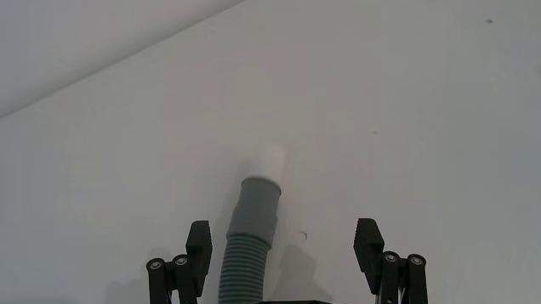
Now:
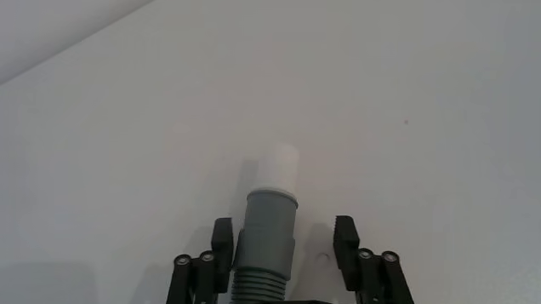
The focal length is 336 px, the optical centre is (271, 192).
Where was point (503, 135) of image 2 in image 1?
[449, 146]
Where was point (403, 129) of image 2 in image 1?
[369, 140]
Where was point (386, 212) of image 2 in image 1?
[351, 202]
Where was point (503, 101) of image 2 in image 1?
[451, 121]
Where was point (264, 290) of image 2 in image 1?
[249, 248]
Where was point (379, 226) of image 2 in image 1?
[345, 212]
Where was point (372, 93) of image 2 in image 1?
[346, 111]
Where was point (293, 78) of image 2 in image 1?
[283, 98]
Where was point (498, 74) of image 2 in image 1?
[448, 100]
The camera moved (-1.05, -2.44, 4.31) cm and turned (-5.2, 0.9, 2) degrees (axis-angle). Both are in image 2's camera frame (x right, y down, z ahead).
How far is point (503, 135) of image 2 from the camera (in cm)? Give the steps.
Same point in image 1: (449, 146)
Lens distortion: small
With the camera's turn undone = (449, 146) rotated by (5.2, -0.9, -2) degrees = (443, 109)
Parallax in x = 443 - 503 = -60 px
Pixels from centre = 443 - 271 = 172 px
Depth = (focal length · move right - pixels from centre · move ahead) / parallax = (336 · (-1.05) - 172 · 4.31) / (-60) = (-352.8 - 741.32) / (-60) = -1094.12 / (-60) = 18.2 cm
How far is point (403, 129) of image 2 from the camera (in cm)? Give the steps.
Same point in image 1: (369, 140)
Lens distortion: small
With the camera's turn undone = (369, 140) rotated by (5.2, -0.9, -2) degrees = (363, 105)
Parallax in x = 363 - 403 = -40 px
Pixels from centre = 363 - 271 = 92 px
Depth = (focal length · move right - pixels from centre · move ahead) / parallax = (336 · (-1.05) - 92 · 4.31) / (-40) = (-352.8 - 396.52) / (-40) = -749.32 / (-40) = 18.7 cm
